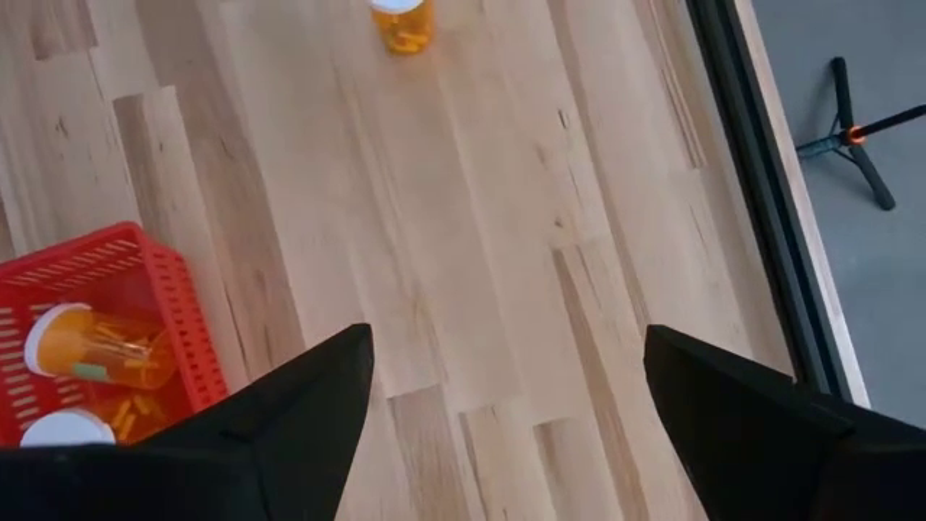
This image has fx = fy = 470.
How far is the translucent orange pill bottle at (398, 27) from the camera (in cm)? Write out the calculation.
Physical size ≈ 3.4 cm
Edge pixels: (378, 27), (431, 27)
Apparent size = 431 − 378 = 53 px
Distance from the camera = focal length × physical size ÷ apparent size = 470 × 3.4 ÷ 53 = 30.2 cm
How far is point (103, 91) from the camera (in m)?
0.324
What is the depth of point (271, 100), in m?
0.325
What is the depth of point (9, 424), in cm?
26.5
